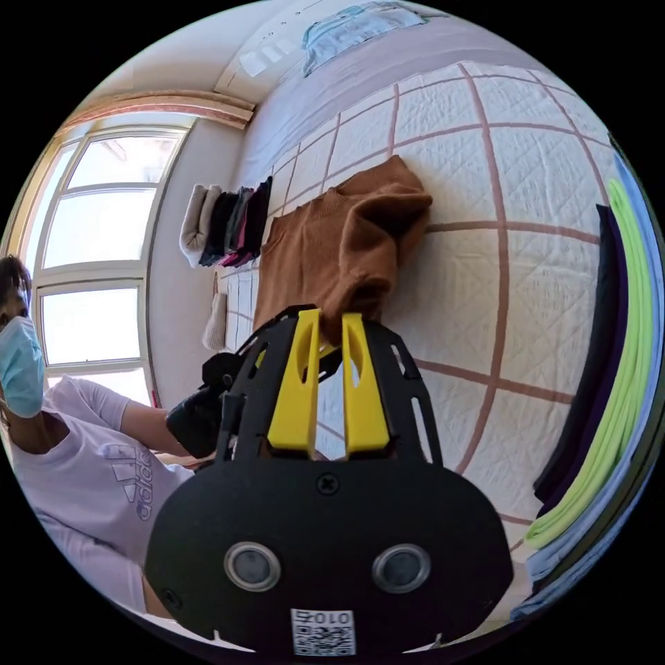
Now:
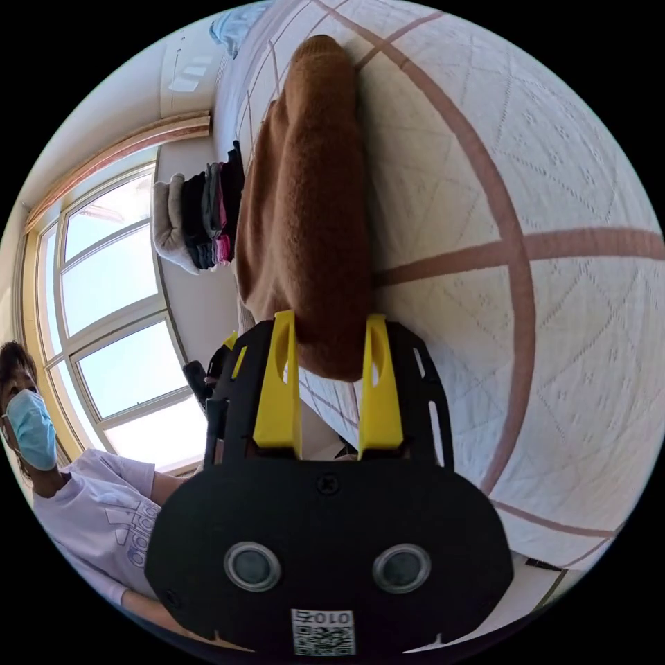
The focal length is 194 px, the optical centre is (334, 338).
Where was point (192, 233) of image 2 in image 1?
[214, 245]
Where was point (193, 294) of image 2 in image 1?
[173, 274]
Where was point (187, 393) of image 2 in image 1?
[133, 364]
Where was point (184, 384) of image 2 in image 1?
[133, 354]
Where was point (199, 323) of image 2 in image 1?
[170, 303]
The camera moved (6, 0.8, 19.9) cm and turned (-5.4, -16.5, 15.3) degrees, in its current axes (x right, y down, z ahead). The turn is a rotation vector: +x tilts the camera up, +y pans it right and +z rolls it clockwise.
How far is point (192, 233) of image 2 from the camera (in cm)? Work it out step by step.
Same point in image 1: (214, 245)
Lens distortion: too large to triangulate
Depth by eye ≈ 35.9 cm
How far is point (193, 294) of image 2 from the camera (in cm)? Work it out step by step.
Same point in image 1: (173, 274)
Lens distortion: too large to triangulate
Depth by eye ≈ 101.7 cm
